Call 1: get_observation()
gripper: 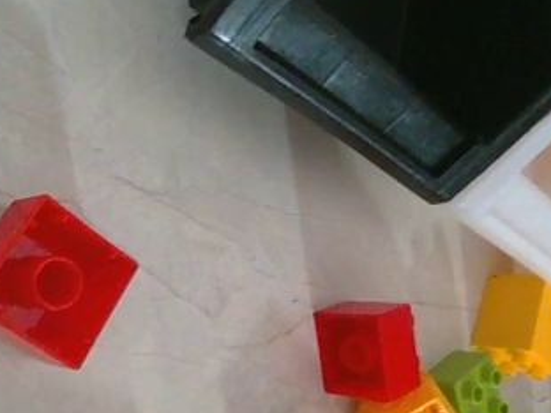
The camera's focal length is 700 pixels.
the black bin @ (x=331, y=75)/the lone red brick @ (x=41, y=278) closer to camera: the lone red brick
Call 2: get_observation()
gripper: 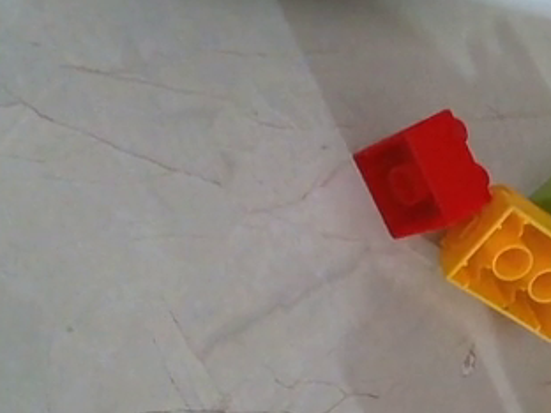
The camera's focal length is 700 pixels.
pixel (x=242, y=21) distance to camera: 22.3 centimeters
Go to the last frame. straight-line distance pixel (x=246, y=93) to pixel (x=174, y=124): 2.6 centimeters
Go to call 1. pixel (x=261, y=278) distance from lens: 24.3 centimeters
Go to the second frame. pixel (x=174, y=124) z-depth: 20.8 centimeters
